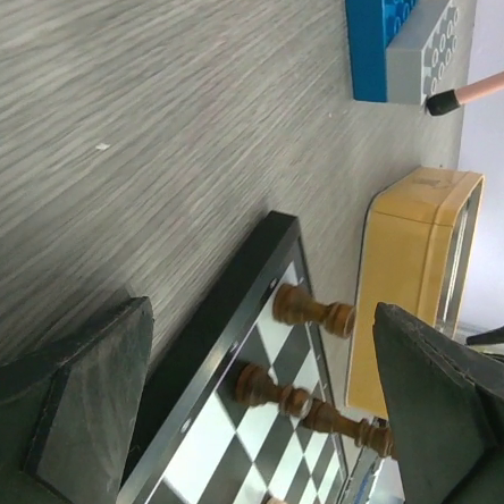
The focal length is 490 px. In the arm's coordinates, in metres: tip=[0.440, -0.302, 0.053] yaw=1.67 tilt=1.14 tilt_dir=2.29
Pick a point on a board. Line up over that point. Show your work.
Board: pixel (224, 454)
Where the gripper would land: (173, 284)
Gap right in the picture ≈ 0.009 m
Gap up in the picture ≈ -0.071 m
Picture right, in the arm's axes = (cos(yaw), sin(yaw)) = (cos(1.67), sin(1.67)) = (-0.099, 0.995)
Picture up, in the arm's axes = (-sin(yaw), cos(yaw)) = (-0.995, -0.099)
Move = gap right × picture right + gap up × picture up = 0.009 × (-0.099, 0.995) + (-0.071) × (-0.995, -0.099) = (0.070, 0.016) m
Target = tip + move = (0.440, -0.302) + (0.070, 0.016) = (0.510, -0.286) m
Distance to move = √(0.070² + 0.016²) = 0.072 m
Lined up to begin with (within 0.02 m)? 0.072 ≥ 0.02, so no
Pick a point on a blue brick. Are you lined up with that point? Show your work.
Blue brick: pixel (380, 19)
Where the gripper would land: (173, 284)
Gap right in the picture ≈ 0.138 m
Gap up in the picture ≈ 0.094 m
Picture right, in the arm's axes = (cos(yaw), sin(yaw)) = (cos(1.67), sin(1.67)) = (-0.099, 0.995)
Picture up, in the arm's axes = (-sin(yaw), cos(yaw)) = (-0.995, -0.099)
Move = gap right × picture right + gap up × picture up = 0.138 × (-0.099, 0.995) + 0.094 × (-0.995, -0.099) = (-0.107, 0.128) m
Target = tip + move = (0.440, -0.302) + (-0.107, 0.128) = (0.333, -0.174) m
Distance to move = √((-0.107)² + 0.128²) = 0.167 m
Lined up (within 0.02 m)? 0.167 ≥ 0.02, so no
